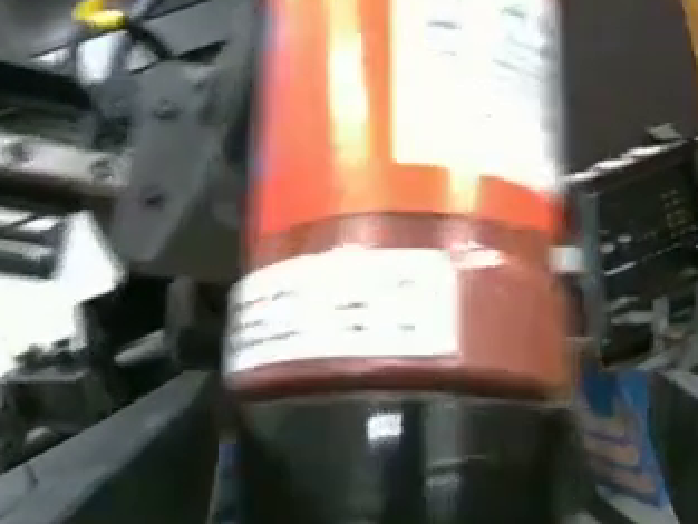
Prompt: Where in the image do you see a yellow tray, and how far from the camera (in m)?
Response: I don't see a yellow tray.

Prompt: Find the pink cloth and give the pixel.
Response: I don't see the pink cloth anywhere in the frame.

Prompt: What is the distance between the camera and point 406,297? Tell me briefly.
Response: I'd say 0.086m.

